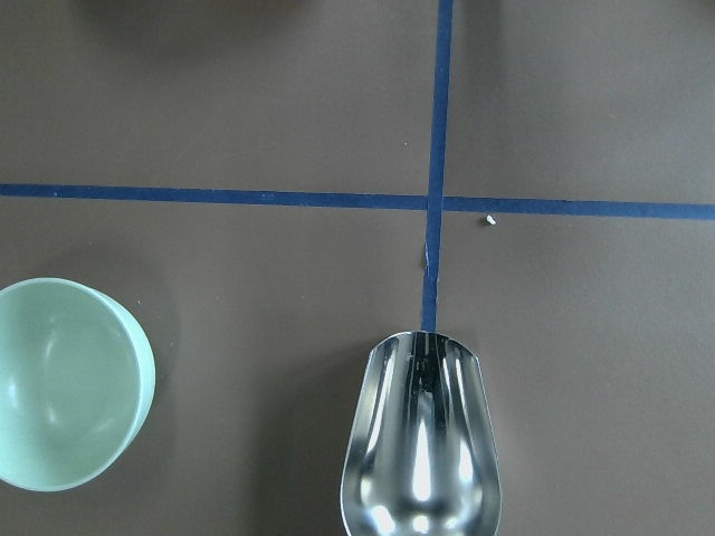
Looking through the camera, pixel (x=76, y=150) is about 40 cm away.
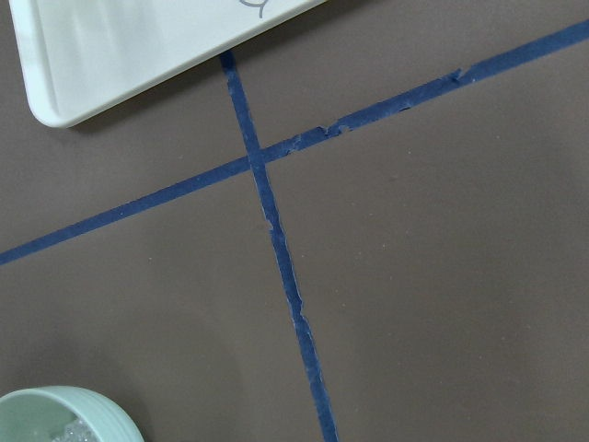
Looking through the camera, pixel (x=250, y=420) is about 28 cm away.
